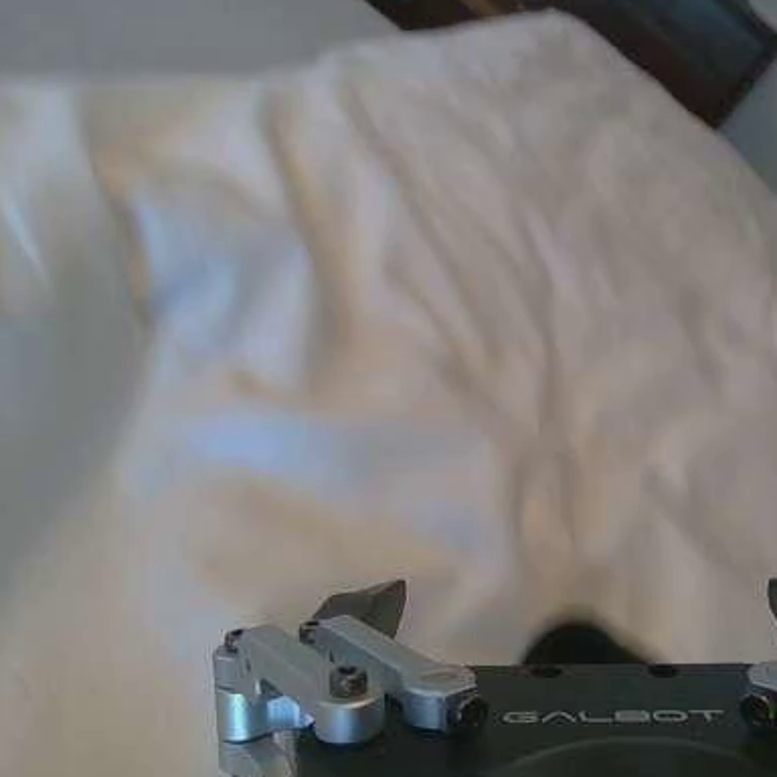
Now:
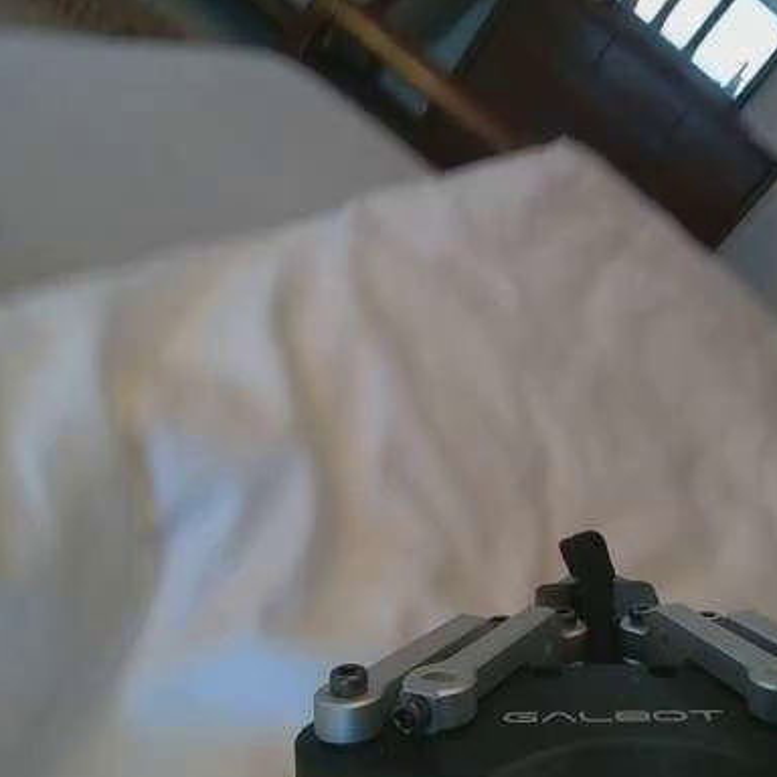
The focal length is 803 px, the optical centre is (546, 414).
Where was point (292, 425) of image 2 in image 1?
[289, 220]
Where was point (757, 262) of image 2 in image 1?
[759, 140]
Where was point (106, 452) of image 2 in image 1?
[95, 215]
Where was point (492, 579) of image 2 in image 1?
[502, 381]
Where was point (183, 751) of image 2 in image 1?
[197, 505]
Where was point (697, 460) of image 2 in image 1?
[702, 305]
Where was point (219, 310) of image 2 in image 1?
[205, 118]
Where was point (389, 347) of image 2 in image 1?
[385, 166]
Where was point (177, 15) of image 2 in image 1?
out of view
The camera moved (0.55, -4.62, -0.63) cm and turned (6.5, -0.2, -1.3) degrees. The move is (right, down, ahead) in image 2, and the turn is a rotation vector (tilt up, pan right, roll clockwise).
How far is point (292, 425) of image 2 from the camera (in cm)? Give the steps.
In image 1: (289, 220)
Lens distortion: small
Corrected for the turn = (289, 220) rotated by (-6.5, 0.2, 1.3) degrees = (301, 309)
Parallax in y = 309 − 425 = -116 px
Pixels from centre = 309 − 414 = -105 px
Depth = (focal length × move down − pixels from centre × move ahead) / parallax = (803 × (-4.62) − (-105) × (-0.63)) / (-116) = (-3709.86 − 66.15) / (-116) = -3776.01 / (-116) = 32.6 cm
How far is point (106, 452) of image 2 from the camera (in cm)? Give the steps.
In image 1: (95, 215)
Lens distortion: small
Corrected for the turn = (95, 215) rotated by (-6.5, 0.2, 1.3) degrees = (112, 300)
Parallax in y = 300 − 452 = -152 px
Pixels from centre = 300 − 414 = -114 px
Depth = (focal length × move down − pixels from centre × move ahead) / parallax = (803 × (-4.62) − (-114) × (-0.63)) / (-152) = (-3709.86 − 71.82) / (-152) = -3781.68 / (-152) = 24.9 cm
